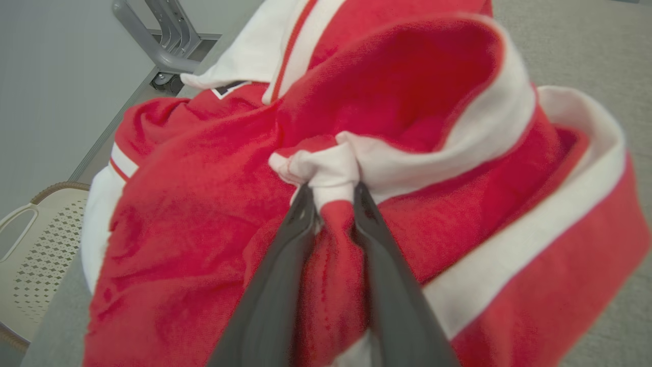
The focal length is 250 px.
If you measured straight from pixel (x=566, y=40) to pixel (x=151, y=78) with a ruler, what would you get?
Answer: 83.3 cm.
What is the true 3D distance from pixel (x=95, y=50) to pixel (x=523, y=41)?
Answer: 76.7 cm.
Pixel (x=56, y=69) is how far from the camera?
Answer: 47.5 cm.
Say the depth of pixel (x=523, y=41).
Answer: 18.2 cm.
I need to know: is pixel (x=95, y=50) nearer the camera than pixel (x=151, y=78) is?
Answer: Yes.
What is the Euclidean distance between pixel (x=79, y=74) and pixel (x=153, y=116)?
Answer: 58.2 cm.
